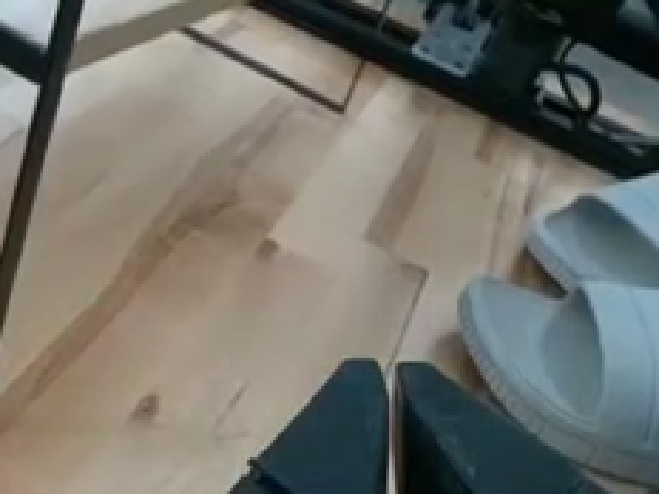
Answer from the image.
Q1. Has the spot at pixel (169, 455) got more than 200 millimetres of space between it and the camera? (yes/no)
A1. Yes.

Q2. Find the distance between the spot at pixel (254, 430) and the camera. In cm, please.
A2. 34.5 centimetres.

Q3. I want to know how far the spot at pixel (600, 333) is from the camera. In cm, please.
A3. 43.4 centimetres.

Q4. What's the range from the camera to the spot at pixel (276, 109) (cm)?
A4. 55.6 centimetres.

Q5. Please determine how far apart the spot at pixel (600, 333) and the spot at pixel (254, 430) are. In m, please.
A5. 0.181 metres.

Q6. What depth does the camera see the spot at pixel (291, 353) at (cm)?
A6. 38.4 centimetres.

